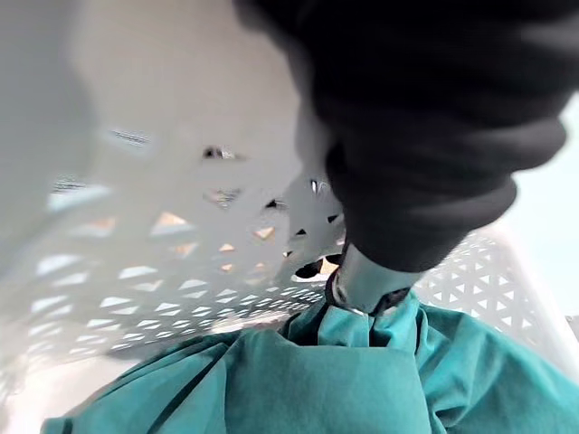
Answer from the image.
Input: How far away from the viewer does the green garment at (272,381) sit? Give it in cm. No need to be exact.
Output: 8 centimetres
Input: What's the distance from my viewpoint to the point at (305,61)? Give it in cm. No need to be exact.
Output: 4 centimetres
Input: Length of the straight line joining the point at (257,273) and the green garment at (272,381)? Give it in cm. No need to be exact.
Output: 3 centimetres
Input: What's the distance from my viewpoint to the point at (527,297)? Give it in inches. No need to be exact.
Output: 6 inches
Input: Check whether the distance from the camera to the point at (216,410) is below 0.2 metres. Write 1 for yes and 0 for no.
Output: 1
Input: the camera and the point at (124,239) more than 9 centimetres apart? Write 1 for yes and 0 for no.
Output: 0
